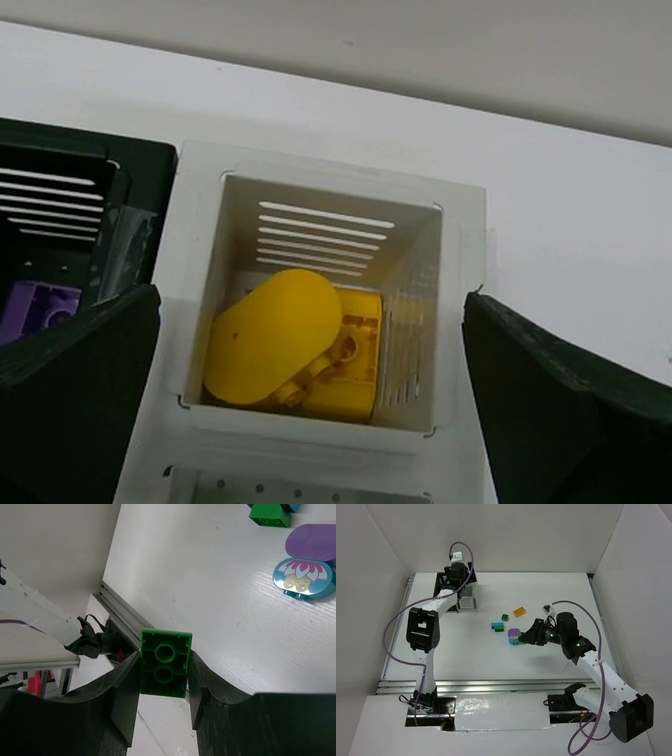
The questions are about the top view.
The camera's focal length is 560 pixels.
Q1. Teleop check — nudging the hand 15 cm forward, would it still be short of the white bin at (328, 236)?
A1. no

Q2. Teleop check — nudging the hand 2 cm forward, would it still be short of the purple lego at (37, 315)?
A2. yes

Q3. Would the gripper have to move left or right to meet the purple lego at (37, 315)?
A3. left

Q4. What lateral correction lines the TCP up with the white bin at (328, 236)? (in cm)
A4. 0.5 to the right

